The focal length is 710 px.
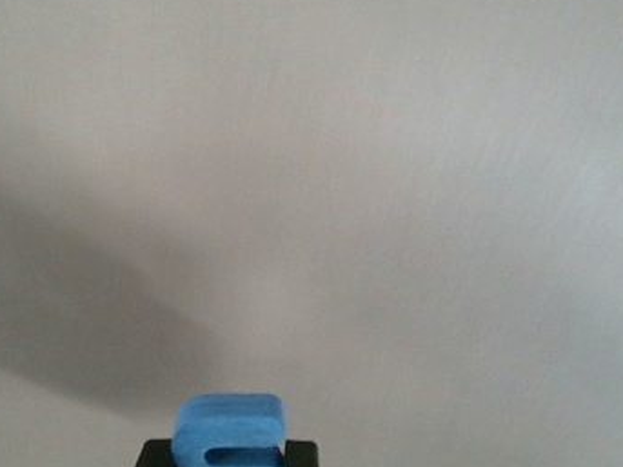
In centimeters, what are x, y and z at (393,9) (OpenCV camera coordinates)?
(1.9, -5.3, 17.0)

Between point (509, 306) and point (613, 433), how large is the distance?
5.8cm

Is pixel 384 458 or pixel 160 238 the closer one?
pixel 160 238

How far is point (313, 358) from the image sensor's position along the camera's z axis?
19.6 cm

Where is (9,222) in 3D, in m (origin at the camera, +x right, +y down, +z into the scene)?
(-0.076, -0.003, 0.172)

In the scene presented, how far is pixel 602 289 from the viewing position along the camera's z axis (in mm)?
201

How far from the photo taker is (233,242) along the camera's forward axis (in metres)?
0.182

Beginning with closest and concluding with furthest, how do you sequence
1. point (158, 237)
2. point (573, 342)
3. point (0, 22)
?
1. point (0, 22)
2. point (158, 237)
3. point (573, 342)

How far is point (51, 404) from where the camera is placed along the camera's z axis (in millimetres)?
189

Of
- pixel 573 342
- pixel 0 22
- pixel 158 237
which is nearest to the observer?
pixel 0 22

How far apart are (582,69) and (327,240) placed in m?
0.077

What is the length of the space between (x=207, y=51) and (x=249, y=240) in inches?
1.91

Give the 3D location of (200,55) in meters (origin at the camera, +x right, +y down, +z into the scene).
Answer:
(-0.026, -0.042, 0.167)

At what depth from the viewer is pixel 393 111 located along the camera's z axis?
17.7cm

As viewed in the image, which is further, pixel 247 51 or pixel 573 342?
pixel 573 342

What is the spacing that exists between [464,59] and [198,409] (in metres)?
0.105

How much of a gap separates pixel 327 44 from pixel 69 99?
0.207ft

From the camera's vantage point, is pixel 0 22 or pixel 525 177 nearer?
pixel 0 22

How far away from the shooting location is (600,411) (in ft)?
0.702

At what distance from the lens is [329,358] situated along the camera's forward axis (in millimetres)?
196

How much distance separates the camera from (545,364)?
0.677 ft

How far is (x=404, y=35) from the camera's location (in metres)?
0.172
